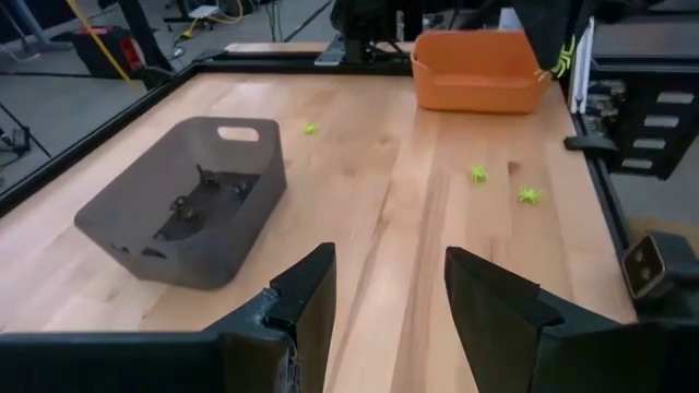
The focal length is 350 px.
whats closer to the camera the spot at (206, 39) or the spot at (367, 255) the spot at (367, 255)
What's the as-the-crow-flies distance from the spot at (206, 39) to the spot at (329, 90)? about 3.94 m
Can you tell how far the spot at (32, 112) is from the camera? about 2.94 m
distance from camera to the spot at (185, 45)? about 3.84 m
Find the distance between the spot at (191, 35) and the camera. about 4.06 m
